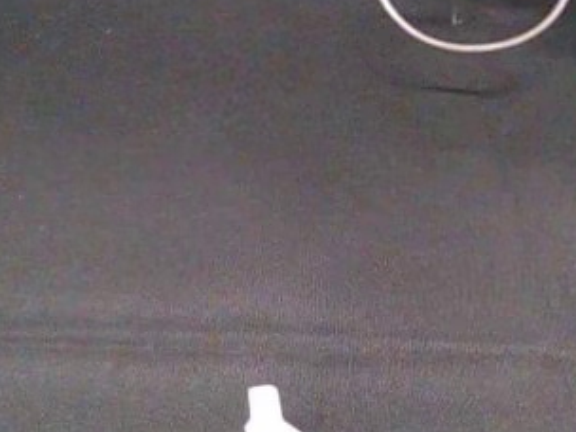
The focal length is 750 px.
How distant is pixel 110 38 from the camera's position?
1.101ft

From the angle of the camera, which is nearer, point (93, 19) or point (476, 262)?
point (476, 262)

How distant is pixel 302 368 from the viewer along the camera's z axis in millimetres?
232

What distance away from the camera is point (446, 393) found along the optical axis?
22.8cm

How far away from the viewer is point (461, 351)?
9.37 inches

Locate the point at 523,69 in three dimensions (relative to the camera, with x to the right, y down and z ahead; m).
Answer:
(0.106, -0.066, 0.335)

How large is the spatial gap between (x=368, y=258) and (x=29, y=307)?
11.5cm

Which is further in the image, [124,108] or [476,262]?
[124,108]

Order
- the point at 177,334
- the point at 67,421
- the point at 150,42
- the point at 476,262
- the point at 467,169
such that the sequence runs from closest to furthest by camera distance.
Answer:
1. the point at 67,421
2. the point at 177,334
3. the point at 476,262
4. the point at 467,169
5. the point at 150,42

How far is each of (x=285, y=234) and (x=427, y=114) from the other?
0.089 m

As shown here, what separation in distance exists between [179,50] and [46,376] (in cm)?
16.4

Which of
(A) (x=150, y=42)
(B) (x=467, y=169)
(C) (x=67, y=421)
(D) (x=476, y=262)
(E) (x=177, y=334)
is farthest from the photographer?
(A) (x=150, y=42)

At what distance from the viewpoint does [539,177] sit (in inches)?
11.44

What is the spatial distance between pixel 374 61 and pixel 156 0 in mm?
109

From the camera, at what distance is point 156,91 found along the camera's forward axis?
1.029 ft

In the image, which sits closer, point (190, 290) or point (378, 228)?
point (190, 290)

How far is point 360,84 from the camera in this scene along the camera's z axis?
0.322m

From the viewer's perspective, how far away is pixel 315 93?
31.7 cm

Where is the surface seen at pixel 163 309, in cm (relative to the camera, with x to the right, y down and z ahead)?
(-4.0, 3.1, 24.4)

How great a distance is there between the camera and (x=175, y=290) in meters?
0.249

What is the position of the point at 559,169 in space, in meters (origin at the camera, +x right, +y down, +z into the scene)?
(0.108, -0.018, 0.294)

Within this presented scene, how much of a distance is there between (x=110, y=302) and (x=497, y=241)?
137 mm

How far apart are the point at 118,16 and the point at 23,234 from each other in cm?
13.1
